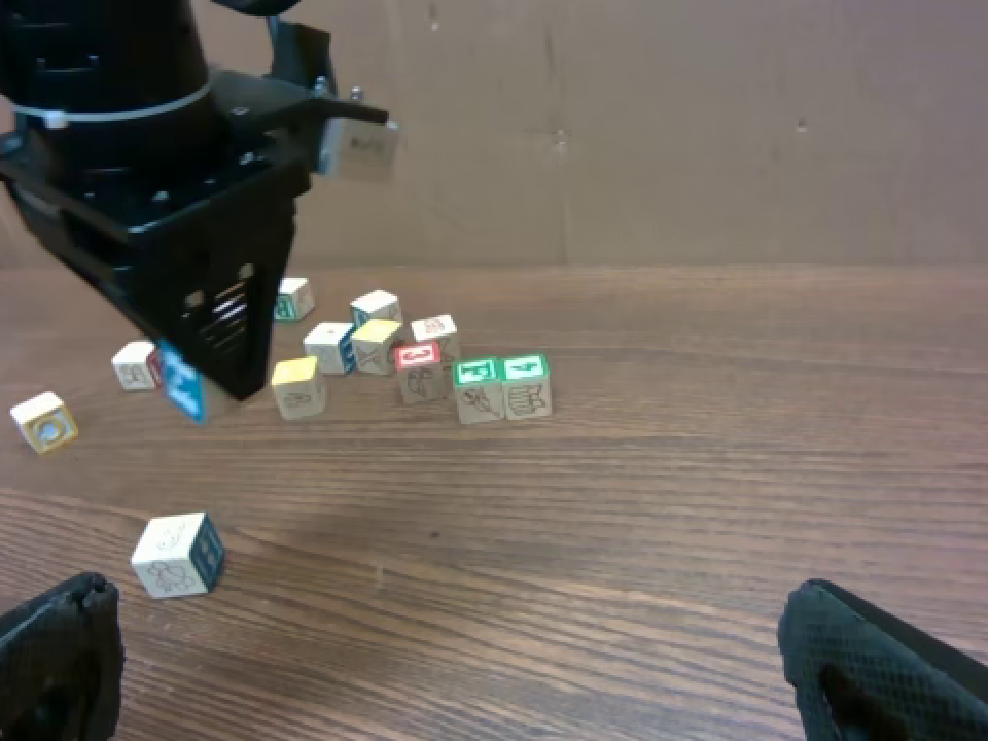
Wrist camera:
| the pale picture cube at pixel column 178, row 556 lateral offset (inches; use signs: + is right) | -6 |
| the green-faced cube at pixel column 480, row 394 from gripper fingertips (inches) | 13 |
